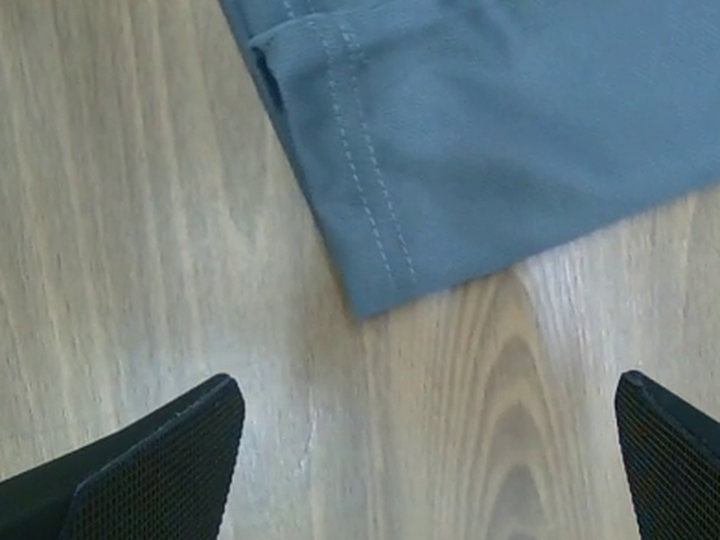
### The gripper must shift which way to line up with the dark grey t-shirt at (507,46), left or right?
Right.

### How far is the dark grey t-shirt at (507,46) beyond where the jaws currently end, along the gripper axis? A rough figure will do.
11 centimetres.

